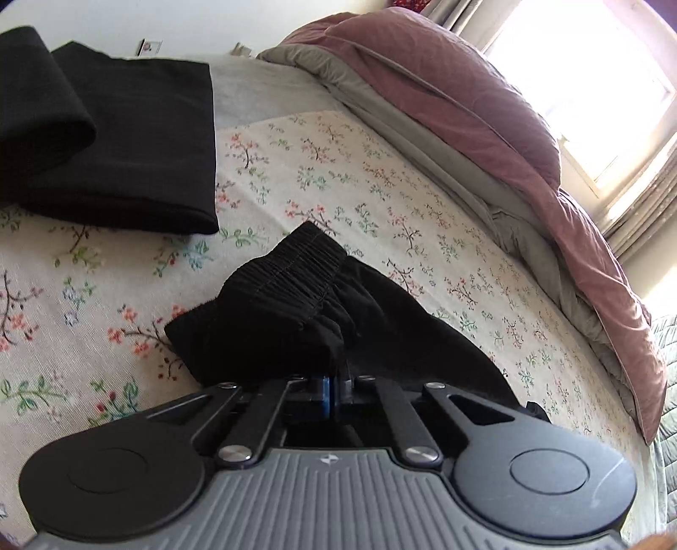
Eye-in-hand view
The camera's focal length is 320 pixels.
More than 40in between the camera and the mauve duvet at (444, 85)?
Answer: No
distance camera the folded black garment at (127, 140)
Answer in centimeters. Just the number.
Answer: 18.6
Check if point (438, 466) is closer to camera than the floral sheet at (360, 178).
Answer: Yes
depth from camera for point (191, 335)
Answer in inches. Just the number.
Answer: 5.9
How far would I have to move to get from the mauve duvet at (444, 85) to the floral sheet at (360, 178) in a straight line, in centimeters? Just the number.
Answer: 36.9
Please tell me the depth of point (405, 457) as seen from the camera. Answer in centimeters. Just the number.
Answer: 5.8
